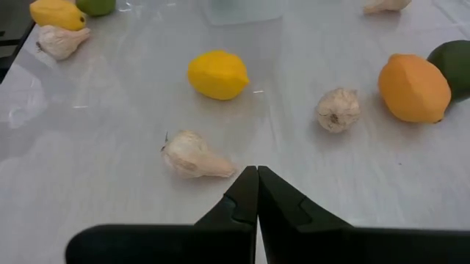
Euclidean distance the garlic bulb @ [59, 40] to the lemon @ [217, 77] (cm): 22.3
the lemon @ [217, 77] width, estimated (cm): 6.0
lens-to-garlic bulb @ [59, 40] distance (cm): 30.1
